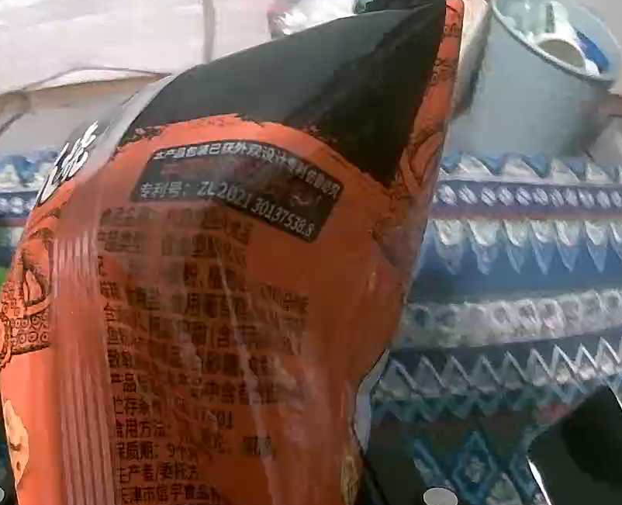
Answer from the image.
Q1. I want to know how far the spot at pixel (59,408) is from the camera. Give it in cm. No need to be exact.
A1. 6 centimetres

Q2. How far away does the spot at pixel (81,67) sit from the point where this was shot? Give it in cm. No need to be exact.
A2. 76 centimetres

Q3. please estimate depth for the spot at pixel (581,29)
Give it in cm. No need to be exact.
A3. 64 centimetres

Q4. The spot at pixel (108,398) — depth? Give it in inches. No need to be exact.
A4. 2 inches

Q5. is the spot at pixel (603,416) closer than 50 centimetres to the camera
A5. yes

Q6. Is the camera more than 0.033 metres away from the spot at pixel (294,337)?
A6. yes

